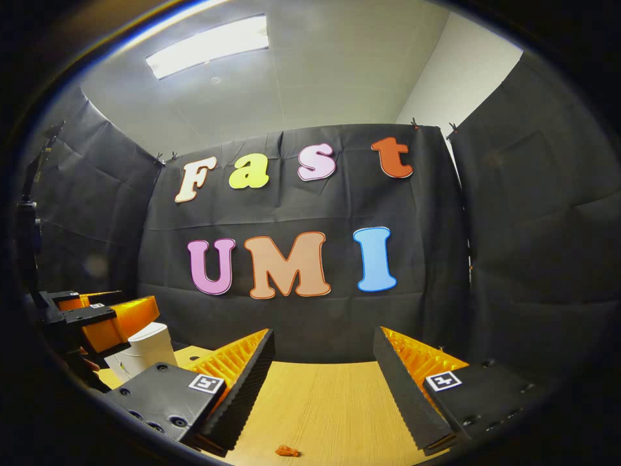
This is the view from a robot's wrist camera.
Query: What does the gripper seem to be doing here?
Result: Possibly reaching for a small orange-brown object
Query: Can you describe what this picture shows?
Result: A fisheye view shows an open gripper with black and orange fingers over a wooden table holding a small orange-brown object, with another orange and black device and a white object at the left, and colorful letters on black cloth behind.
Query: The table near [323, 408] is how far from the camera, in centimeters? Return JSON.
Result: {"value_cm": 40}
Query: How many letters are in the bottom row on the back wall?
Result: There are three letters in the bottom row.
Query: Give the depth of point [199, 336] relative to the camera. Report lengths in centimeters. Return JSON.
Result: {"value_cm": 82}
